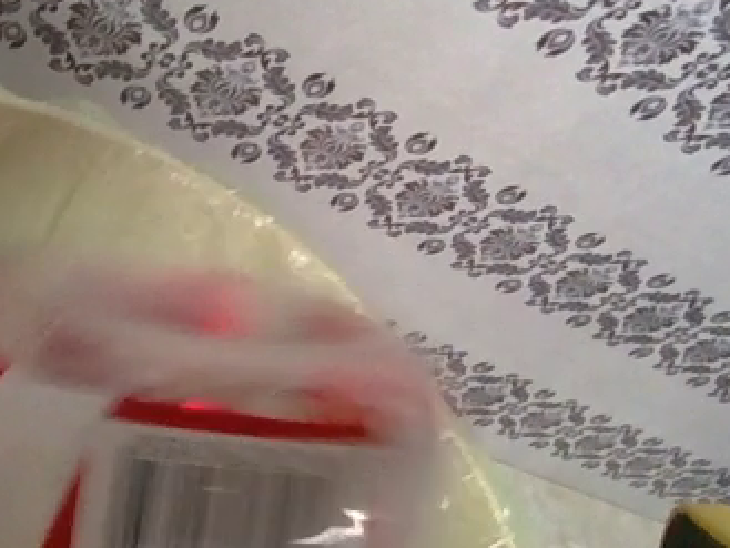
Query: Measure the point at [580, 538] to the point at [580, 511], straight line. (Unit: centimetres) Round it.
Result: 2 centimeters.
Query: i need the depth for the point at [580, 511]
A) 45 centimeters
B) 126 centimeters
C) 75 centimeters
D) 27 centimeters
Result: C)
Query: how far is the point at [540, 1] from the point at [540, 455] in real life
A) 22 centimeters
B) 45 centimeters
C) 91 centimeters
D) 184 centimeters
Result: B)
Query: Looking at this photo, what's the depth of the point at [722, 123]?
A) 40 centimeters
B) 56 centimeters
C) 114 centimeters
D) 80 centimeters
Result: A)
Query: Could you estimate how far the point at [540, 455] is from the camera?
A) 33 centimeters
B) 71 centimeters
Result: B)
